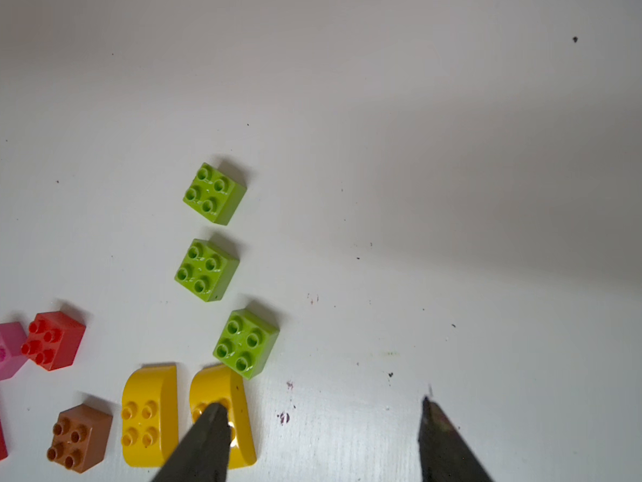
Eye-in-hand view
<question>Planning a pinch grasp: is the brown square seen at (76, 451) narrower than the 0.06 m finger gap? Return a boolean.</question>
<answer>true</answer>
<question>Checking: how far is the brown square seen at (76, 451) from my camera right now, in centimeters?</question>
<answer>26.1 cm</answer>
